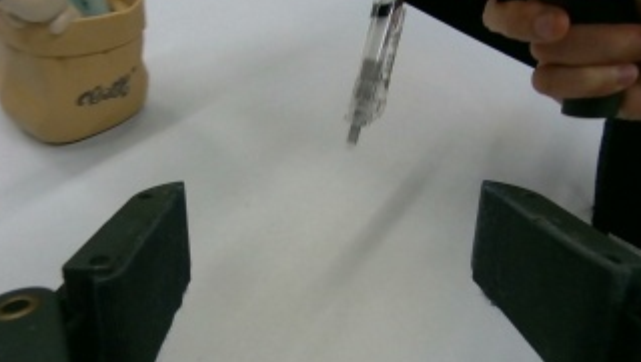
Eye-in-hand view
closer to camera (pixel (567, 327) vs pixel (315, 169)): pixel (567, 327)
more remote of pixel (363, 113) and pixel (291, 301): pixel (291, 301)
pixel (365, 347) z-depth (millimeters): 217
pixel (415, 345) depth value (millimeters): 226
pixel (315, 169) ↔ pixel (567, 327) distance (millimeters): 223
